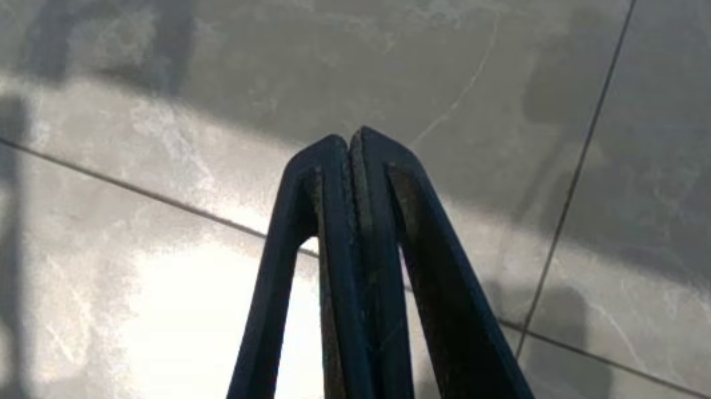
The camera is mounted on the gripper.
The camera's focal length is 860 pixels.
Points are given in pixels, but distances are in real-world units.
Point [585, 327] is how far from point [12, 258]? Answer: Roughly 0.448 meters
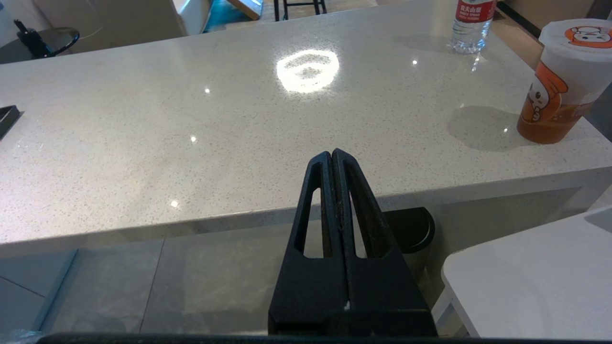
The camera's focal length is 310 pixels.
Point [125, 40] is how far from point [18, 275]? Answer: Roughly 1.670 meters
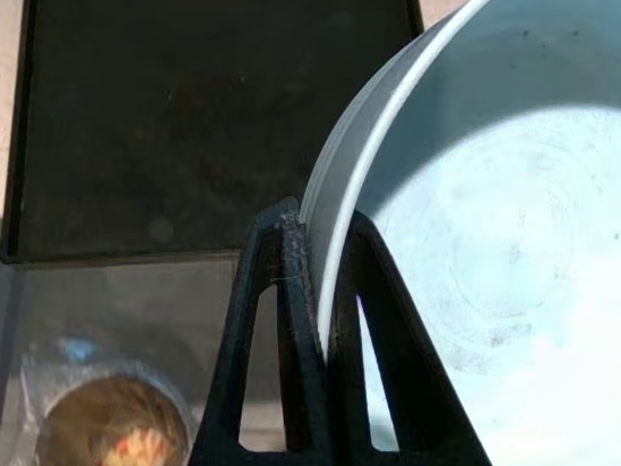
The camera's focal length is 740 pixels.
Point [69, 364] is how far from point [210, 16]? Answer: Roughly 0.590 meters
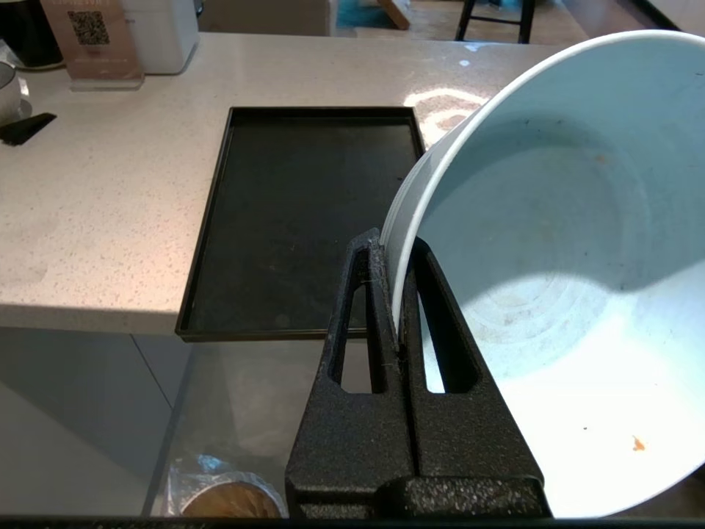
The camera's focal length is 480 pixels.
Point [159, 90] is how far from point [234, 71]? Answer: Roughly 0.118 meters
